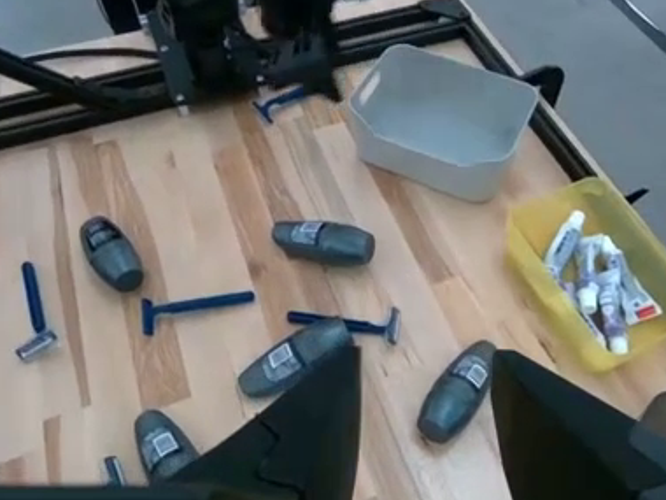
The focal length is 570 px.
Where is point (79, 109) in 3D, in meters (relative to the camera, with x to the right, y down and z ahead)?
(-0.323, -0.179, 0.763)

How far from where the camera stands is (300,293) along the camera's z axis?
0.610 m

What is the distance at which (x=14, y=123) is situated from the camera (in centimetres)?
75.9

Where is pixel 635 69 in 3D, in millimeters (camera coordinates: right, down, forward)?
(1172, -699, 2152)

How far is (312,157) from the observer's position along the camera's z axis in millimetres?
726

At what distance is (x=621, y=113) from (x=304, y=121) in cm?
168.9

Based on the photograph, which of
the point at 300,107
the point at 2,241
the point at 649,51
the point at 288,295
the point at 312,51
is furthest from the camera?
the point at 649,51

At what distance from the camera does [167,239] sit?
0.658 metres

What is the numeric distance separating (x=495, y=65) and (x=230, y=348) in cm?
53.3

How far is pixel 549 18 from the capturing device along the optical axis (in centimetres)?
235.8

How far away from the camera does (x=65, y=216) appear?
68.2 cm

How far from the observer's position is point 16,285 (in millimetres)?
630

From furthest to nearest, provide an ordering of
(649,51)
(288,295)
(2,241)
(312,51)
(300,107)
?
(649,51) → (300,107) → (2,241) → (288,295) → (312,51)

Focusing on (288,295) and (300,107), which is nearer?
(288,295)

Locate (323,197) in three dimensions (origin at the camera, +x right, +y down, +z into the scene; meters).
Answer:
(-0.010, -0.062, 0.687)

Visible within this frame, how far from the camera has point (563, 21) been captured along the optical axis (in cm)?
234.0

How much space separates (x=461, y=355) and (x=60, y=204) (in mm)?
493

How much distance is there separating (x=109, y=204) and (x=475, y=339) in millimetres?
448

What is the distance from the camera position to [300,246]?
0.619m

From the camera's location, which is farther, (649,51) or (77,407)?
(649,51)

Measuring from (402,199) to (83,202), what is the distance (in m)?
0.376

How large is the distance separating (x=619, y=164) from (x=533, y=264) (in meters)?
1.541

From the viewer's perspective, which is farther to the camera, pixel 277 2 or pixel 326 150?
pixel 326 150
